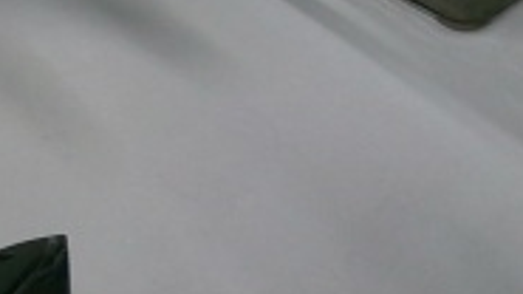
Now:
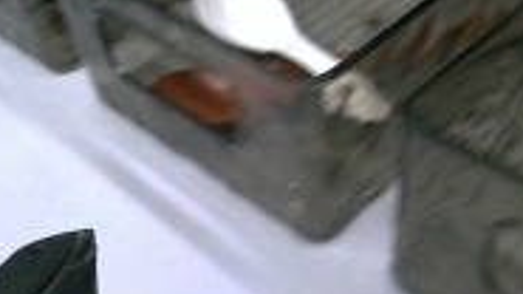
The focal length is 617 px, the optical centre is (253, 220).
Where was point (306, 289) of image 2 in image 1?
[455, 74]
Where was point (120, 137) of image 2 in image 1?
out of view
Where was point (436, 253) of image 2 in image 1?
out of view
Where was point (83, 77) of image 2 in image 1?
out of view
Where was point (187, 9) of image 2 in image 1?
out of view
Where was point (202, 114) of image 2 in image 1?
out of view
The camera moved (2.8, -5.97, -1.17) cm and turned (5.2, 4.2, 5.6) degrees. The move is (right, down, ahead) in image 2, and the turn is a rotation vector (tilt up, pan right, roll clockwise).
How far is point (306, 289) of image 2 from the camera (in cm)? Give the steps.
Same point in image 1: (455, 74)
Lens distortion: small
Corrected for the turn = (455, 74) rotated by (-5.2, -4.2, -5.6) degrees = (391, 118)
Parallax in y = 118 - 289 = -171 px
Pixels from centre = 118 - 220 = -102 px
Depth = (focal length * move down - pixels from centre * move ahead) / parallax = (617 * (-5.97) - (-102) * (-1.17)) / (-171) = (-3683.49 - 119.34) / (-171) = -3802.83 / (-171) = 22.2 cm
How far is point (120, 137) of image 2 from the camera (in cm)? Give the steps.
Same point in image 1: out of view, so can't triangulate
Depth: about 28.6 cm
